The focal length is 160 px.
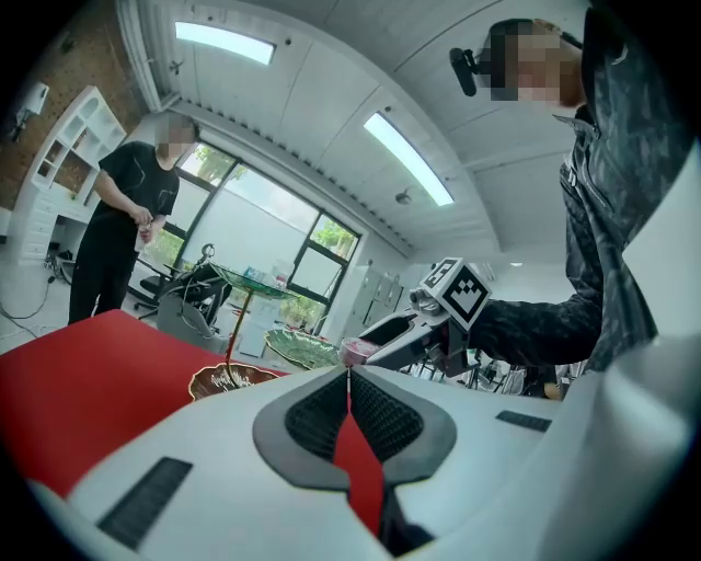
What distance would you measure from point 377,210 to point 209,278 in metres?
2.84

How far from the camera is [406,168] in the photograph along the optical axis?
4.589 feet

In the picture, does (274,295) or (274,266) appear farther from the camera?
(274,266)

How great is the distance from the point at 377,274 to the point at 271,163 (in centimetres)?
248.8

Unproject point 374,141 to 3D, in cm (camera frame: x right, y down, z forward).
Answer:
(27.8, -163.3, 157.1)

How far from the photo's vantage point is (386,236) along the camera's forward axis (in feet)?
10.56

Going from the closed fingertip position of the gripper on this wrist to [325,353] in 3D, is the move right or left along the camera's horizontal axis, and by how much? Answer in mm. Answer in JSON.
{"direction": "left", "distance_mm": 61}

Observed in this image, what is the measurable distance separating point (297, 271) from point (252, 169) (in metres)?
1.95

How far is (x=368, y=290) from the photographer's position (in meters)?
2.68

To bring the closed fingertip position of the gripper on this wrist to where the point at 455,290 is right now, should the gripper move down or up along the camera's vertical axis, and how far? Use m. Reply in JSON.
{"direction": "up", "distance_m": 0.043}

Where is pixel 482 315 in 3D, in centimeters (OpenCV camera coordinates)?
(18.6, 4.6, 19.5)

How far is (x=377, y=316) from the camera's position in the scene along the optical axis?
280.9 cm

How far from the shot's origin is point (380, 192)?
7.805ft

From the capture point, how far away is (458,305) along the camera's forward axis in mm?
179

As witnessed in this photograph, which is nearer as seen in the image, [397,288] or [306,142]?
[306,142]

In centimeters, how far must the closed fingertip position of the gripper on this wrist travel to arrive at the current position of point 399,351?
10.0

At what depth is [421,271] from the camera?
3993mm

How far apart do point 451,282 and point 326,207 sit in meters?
3.02

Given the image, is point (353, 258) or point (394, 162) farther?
point (353, 258)

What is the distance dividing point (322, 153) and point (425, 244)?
8.454 feet

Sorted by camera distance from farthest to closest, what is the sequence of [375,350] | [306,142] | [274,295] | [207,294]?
[306,142] → [207,294] → [274,295] → [375,350]

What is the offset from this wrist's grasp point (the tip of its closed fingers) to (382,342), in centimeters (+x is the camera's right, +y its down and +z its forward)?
(5.0, 5.2, 17.0)

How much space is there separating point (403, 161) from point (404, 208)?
1.24 meters

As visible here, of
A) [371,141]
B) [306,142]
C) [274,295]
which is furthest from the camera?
[306,142]

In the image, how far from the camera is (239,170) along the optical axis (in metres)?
2.15

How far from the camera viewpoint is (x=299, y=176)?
2344 mm

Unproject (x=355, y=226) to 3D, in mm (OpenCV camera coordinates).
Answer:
(105, -1096, 3118)
